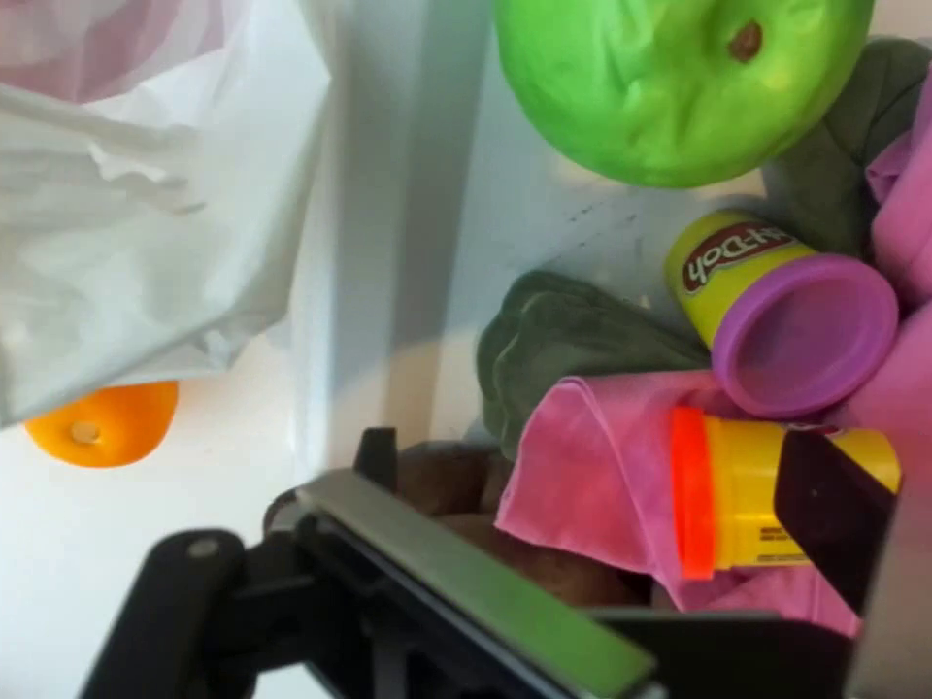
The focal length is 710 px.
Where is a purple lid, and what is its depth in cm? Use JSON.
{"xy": [808, 326], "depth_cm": 20.3}
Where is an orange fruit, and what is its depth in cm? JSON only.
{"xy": [105, 430], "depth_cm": 37.4}
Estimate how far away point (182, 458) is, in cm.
44.4
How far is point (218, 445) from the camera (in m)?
0.442
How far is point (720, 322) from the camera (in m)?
0.201
